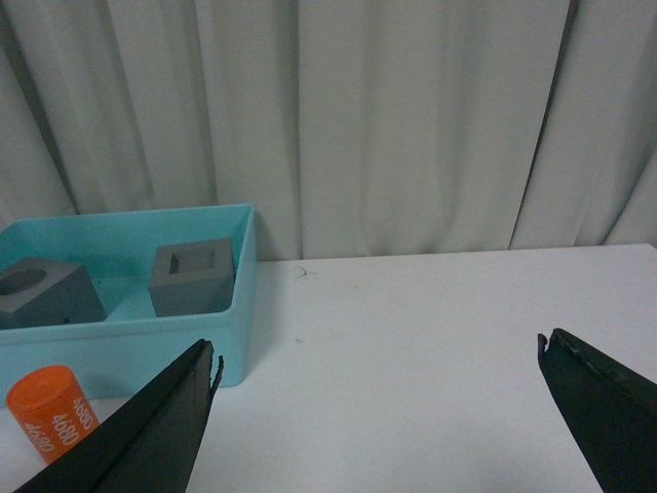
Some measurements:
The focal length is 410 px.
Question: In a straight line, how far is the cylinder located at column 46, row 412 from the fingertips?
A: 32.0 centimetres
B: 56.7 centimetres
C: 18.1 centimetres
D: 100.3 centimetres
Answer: A: 32.0 centimetres

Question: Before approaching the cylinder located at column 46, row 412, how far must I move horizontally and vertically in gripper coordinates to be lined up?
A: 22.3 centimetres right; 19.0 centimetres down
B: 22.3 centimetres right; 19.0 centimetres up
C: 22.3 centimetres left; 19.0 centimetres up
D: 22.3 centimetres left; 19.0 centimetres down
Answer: D: 22.3 centimetres left; 19.0 centimetres down

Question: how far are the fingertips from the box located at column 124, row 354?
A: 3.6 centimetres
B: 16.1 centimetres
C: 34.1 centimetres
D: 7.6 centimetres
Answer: C: 34.1 centimetres

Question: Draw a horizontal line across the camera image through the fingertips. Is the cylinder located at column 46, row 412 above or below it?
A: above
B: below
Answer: B: below

